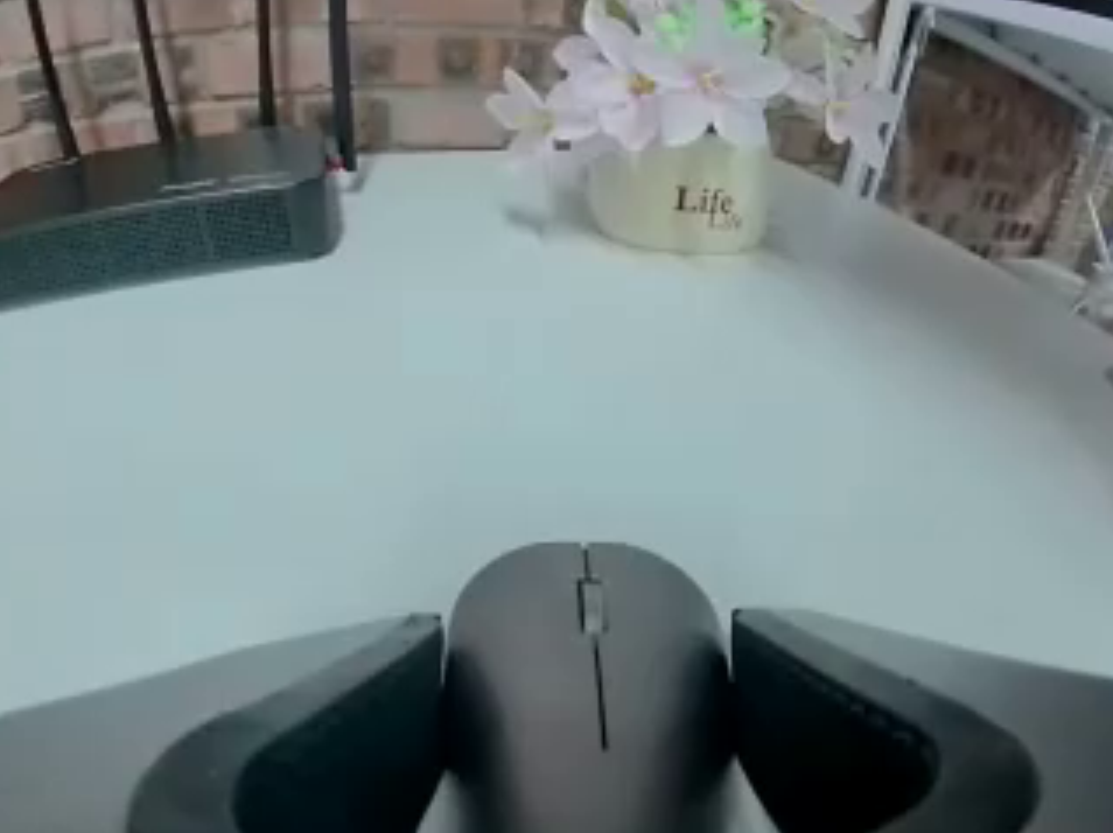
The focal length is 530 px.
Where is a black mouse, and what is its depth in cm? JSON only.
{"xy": [607, 663], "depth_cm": 8.8}
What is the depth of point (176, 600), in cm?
11.2
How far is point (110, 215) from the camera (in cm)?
21.1
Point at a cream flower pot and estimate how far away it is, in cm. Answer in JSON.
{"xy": [698, 197], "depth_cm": 31.2}
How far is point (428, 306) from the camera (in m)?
0.247
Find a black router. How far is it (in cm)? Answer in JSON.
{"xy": [176, 204], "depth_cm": 22.6}
